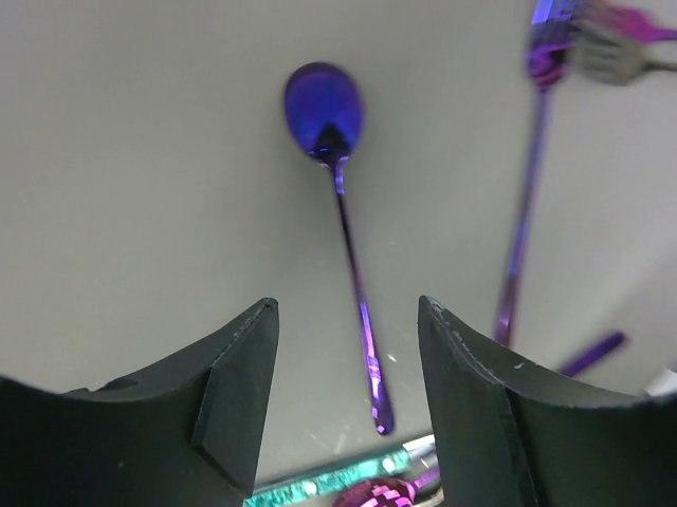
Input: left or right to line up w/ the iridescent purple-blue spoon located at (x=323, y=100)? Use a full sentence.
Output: The side of the gripper that the iridescent purple-blue spoon located at (x=323, y=100) is on is the left.
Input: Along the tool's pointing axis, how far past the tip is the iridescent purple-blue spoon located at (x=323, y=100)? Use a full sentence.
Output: The approach-axis offset between the TCP and the iridescent purple-blue spoon located at (x=323, y=100) is 0.114 m.
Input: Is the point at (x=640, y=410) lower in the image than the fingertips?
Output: Yes.
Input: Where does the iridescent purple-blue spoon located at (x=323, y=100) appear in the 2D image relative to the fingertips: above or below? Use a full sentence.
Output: The iridescent purple-blue spoon located at (x=323, y=100) appears above the fingertips in the 2D image.
